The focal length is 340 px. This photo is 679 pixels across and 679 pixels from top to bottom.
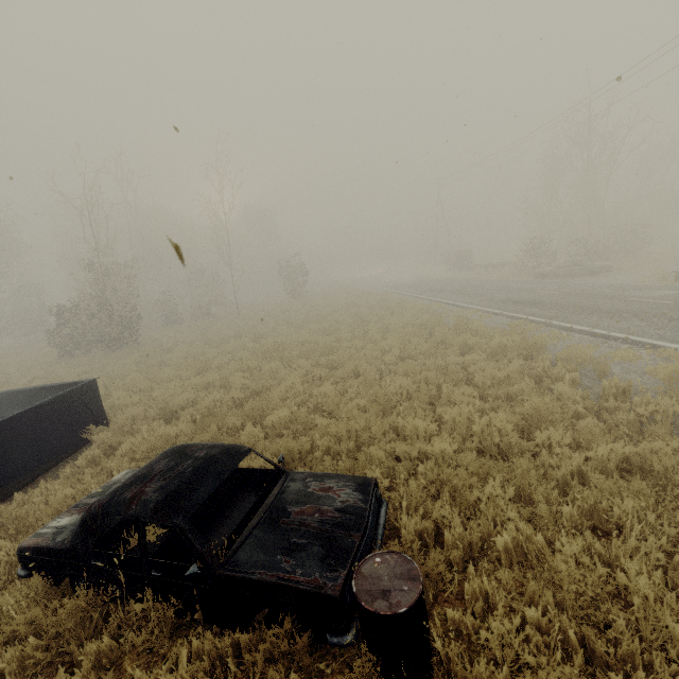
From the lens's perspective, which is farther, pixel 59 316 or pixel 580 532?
pixel 59 316

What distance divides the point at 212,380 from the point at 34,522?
658 centimetres

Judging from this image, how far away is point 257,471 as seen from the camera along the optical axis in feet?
15.6

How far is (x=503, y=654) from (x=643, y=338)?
9217mm

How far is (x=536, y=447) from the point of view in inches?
205

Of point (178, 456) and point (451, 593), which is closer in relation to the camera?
point (451, 593)

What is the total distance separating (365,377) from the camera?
9664 millimetres

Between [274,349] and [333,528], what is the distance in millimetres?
10637

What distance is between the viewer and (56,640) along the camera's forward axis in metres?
3.29

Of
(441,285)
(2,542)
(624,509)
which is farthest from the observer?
(441,285)

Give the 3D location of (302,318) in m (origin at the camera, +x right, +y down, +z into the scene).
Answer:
(-2.37, -1.34, 21.98)

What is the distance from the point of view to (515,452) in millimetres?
5242

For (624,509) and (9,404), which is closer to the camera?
(624,509)

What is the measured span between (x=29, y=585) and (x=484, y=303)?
1754 cm

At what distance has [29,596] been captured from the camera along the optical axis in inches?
150

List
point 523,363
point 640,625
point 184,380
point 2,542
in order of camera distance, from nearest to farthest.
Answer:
point 640,625, point 2,542, point 523,363, point 184,380

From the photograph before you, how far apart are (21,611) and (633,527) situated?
628 centimetres

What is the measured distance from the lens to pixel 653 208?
103 ft

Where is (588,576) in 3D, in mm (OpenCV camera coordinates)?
(2236, 2131, 3051)

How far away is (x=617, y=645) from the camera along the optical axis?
2.73 m

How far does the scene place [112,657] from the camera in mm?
3391
